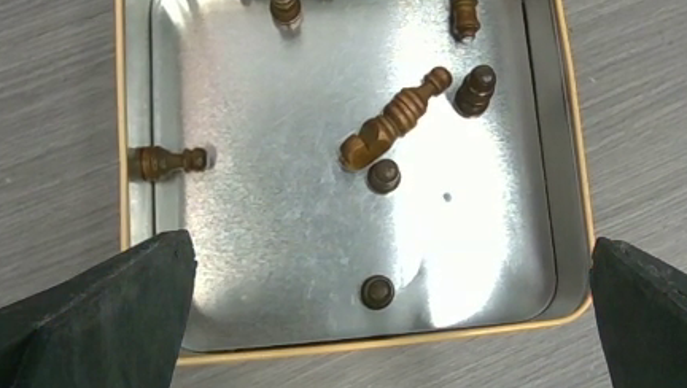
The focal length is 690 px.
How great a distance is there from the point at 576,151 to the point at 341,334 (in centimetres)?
13.1

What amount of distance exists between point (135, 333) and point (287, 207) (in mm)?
203

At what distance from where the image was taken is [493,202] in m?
0.321

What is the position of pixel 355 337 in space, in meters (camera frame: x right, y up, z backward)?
(0.006, -0.064, -0.313)

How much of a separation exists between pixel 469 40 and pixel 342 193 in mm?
97

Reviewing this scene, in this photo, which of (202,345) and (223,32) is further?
(223,32)

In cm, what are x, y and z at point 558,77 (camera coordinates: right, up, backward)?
(9.3, 5.0, -28.8)

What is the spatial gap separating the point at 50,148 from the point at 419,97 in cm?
17.3

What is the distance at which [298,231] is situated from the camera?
322 mm

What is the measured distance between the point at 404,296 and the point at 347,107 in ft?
0.306

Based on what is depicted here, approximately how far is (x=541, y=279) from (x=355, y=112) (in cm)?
11.8

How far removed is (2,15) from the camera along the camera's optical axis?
1.120ft

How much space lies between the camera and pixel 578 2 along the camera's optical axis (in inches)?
13.40

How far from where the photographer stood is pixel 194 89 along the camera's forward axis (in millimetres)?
333

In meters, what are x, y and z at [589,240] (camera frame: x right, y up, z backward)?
(0.098, -0.019, -0.267)

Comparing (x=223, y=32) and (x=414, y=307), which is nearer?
(x=414, y=307)

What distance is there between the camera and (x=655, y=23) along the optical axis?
0.338 meters

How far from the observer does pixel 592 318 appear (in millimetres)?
316

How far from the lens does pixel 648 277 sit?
113 millimetres

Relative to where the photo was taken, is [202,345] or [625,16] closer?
[202,345]

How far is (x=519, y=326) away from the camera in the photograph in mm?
261
